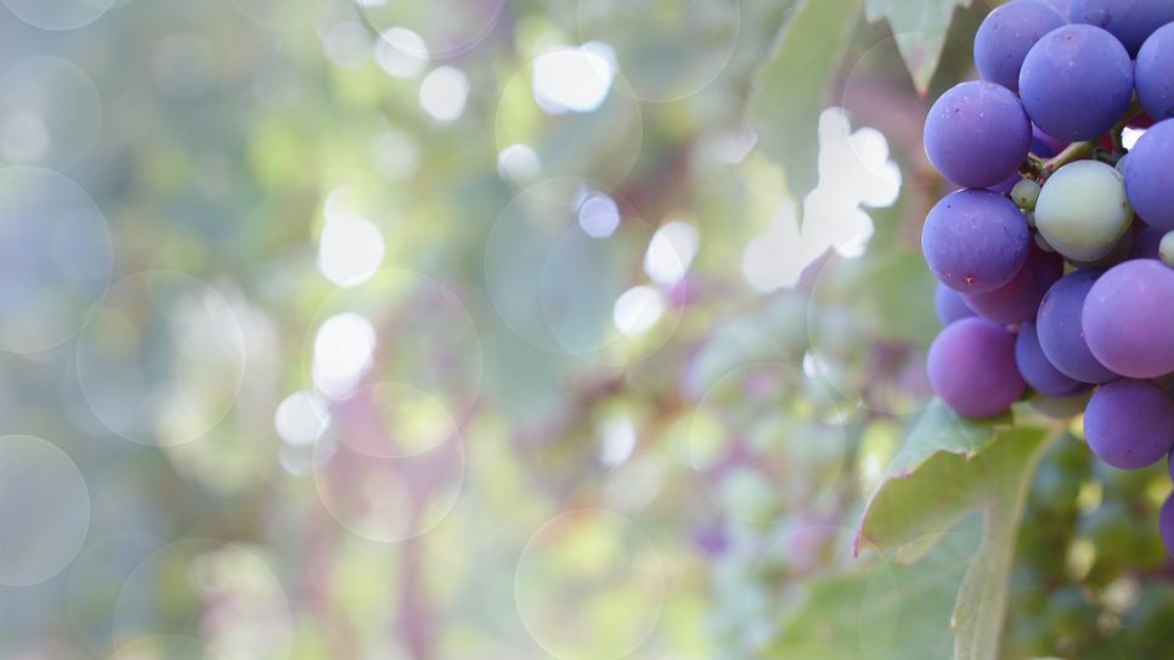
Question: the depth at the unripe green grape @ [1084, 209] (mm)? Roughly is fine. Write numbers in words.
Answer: two hundred nine millimetres

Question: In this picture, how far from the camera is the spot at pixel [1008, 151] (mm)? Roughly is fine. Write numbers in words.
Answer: two hundred fifteen millimetres

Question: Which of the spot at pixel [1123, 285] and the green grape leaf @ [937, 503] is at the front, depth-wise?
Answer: the spot at pixel [1123, 285]

